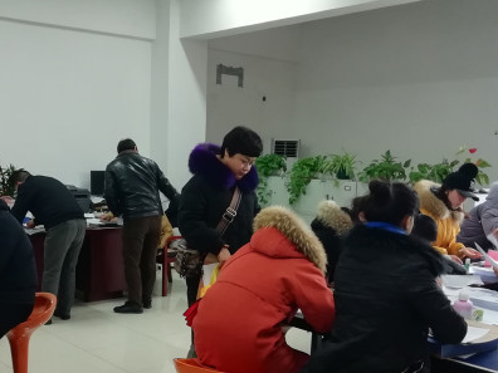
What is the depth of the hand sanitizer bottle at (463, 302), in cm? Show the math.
Endpoints: (458, 292), (471, 318)
Real size: about 13.3 cm
Apparent size = sqrt((471 - 458)^2 + (318 - 292)^2) = 29 px
Focal length: about 660 px
Depth = focal length * real size / apparent size = 660 * 13.3 / 29 = 302.7 cm
